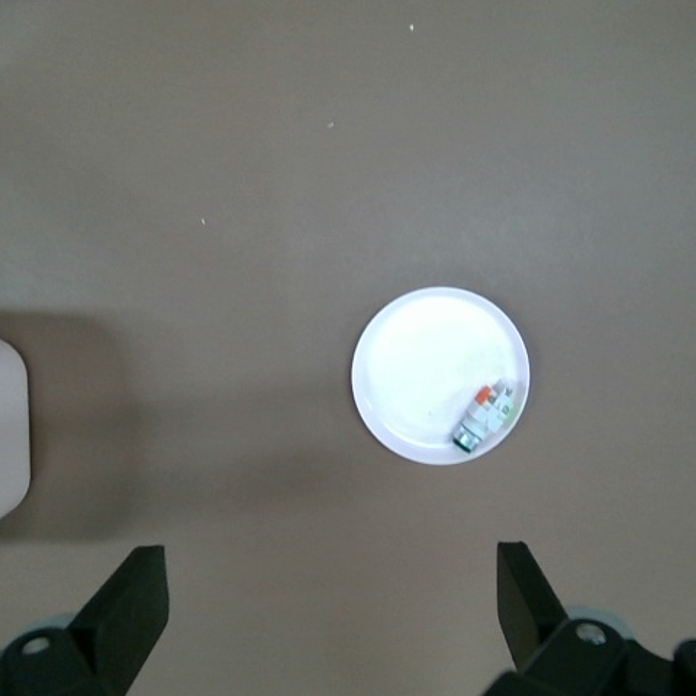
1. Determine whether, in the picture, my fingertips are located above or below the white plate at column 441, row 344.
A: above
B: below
B
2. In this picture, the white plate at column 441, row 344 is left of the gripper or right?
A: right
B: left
A
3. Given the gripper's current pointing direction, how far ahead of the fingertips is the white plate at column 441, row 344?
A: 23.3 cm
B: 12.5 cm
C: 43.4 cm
C
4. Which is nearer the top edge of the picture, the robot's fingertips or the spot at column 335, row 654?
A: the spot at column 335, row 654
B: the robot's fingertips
B
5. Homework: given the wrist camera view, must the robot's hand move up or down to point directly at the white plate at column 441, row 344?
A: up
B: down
A
